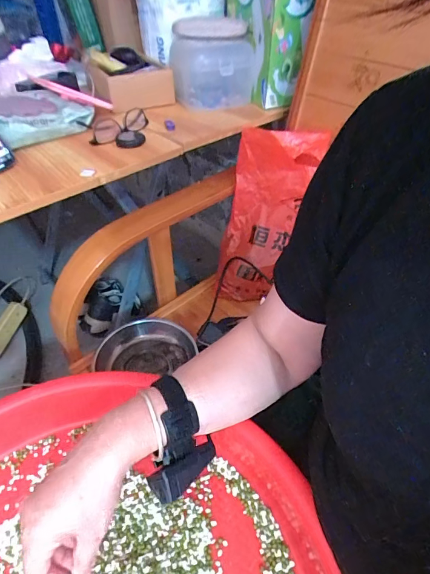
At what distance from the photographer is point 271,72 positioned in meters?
0.742

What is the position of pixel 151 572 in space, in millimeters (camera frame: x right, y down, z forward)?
(-59, 267, 343)

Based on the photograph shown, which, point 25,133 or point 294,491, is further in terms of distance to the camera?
point 25,133

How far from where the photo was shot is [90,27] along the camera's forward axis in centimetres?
102.1

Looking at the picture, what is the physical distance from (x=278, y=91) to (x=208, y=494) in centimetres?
75.1

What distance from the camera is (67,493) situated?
0.297 meters

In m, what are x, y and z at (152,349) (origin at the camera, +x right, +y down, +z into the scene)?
(-0.122, 0.122, 0.715)

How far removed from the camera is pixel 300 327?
1.116 feet

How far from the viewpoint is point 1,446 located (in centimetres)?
45.6

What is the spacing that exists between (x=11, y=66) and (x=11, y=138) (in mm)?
365

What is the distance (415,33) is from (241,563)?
77.3cm

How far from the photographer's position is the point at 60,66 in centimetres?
88.2

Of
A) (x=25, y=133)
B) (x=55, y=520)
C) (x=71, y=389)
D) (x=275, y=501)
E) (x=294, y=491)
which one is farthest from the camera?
(x=25, y=133)

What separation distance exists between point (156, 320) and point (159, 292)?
80 mm

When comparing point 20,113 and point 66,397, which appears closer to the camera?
point 66,397

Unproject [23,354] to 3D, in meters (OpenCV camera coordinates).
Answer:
(-0.603, 0.211, 1.158)

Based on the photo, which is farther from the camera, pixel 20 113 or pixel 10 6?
pixel 10 6

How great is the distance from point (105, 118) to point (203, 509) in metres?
0.672

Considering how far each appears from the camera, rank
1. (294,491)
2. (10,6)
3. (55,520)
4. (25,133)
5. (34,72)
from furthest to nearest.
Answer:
(10,6) > (34,72) > (25,133) > (294,491) > (55,520)

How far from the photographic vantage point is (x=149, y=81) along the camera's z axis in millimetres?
769

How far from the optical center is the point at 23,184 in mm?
571

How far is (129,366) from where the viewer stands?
2.276 ft
